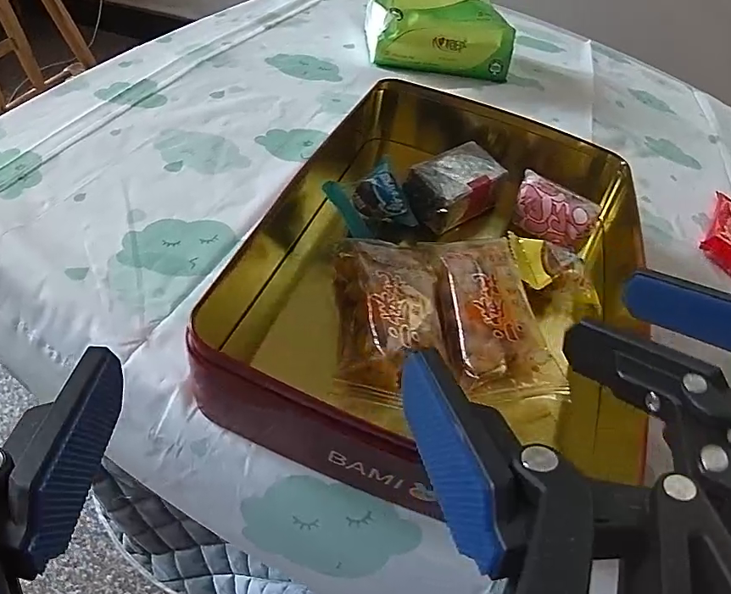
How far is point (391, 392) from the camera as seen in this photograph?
0.732ft

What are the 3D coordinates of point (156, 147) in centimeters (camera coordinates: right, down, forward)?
(-13.9, -10.0, 32.0)

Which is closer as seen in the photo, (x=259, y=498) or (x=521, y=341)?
(x=259, y=498)

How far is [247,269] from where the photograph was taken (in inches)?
8.53

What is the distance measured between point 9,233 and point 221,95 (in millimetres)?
203

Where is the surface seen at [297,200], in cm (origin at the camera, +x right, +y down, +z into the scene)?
(-3.2, -4.6, 24.3)

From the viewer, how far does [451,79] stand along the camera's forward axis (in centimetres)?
45.1

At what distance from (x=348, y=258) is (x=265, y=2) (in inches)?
17.61

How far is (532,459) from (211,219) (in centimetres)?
24.0

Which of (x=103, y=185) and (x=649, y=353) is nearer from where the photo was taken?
(x=649, y=353)

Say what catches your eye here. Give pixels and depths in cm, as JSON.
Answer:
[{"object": "gold tin", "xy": [268, 274], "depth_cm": 24.7}, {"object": "green tissue pack", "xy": [442, 41], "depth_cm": 42.7}]

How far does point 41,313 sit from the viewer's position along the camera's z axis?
0.23 meters

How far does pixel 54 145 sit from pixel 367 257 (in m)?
0.24

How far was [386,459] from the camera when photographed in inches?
6.72

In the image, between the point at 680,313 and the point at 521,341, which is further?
the point at 521,341

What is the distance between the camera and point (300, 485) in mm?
197

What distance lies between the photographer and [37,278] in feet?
0.76

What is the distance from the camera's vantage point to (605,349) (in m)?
0.14
